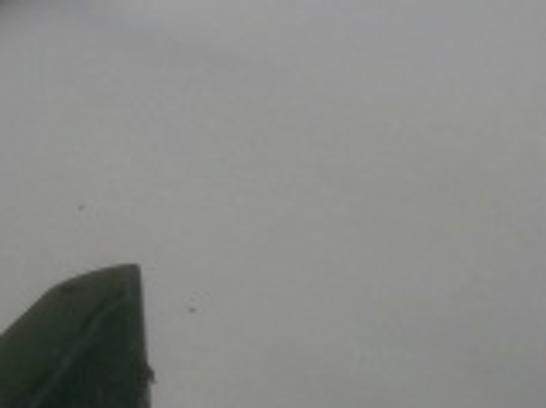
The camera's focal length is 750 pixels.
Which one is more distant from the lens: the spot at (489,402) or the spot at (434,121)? The spot at (434,121).
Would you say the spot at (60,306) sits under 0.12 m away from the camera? Yes.
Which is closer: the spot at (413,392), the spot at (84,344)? The spot at (84,344).
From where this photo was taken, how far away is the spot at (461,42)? Approximately 0.324 m.
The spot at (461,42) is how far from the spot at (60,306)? Approximately 0.274 m.
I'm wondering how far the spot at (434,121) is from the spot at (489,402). Approximately 0.124 m.
